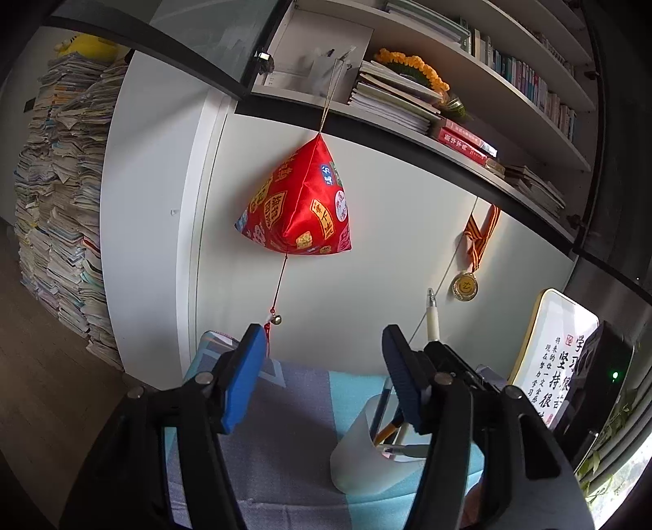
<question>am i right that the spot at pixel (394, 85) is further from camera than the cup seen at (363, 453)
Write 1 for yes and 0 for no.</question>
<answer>1</answer>
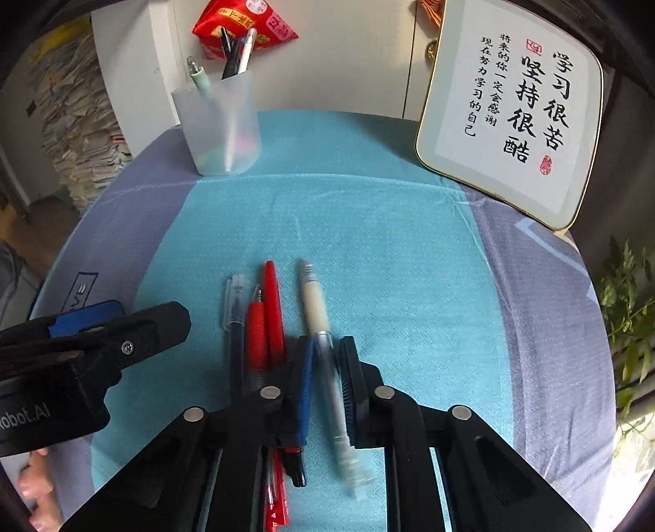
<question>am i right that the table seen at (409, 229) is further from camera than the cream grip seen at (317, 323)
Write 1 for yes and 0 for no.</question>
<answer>1</answer>
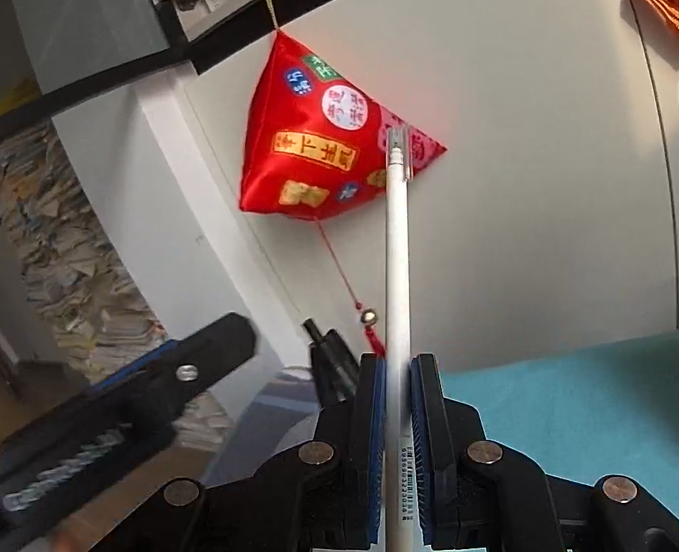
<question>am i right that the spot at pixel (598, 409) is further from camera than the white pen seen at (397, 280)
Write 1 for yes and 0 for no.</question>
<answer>1</answer>
